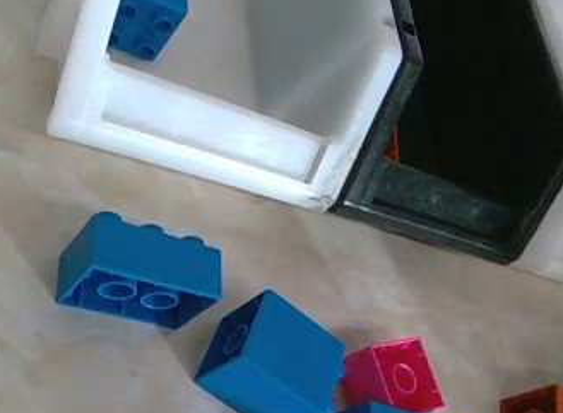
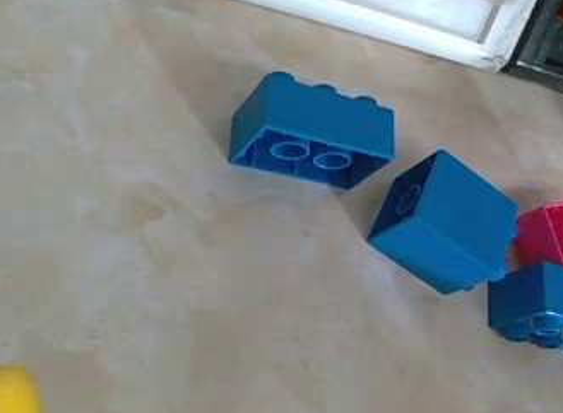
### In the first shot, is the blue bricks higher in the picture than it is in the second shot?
no

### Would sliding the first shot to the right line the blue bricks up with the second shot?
yes

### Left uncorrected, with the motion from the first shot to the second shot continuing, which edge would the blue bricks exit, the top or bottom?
top

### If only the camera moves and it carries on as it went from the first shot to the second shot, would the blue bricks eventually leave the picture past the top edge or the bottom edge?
the top edge

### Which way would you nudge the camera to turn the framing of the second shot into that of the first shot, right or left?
right

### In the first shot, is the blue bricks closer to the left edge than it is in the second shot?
yes

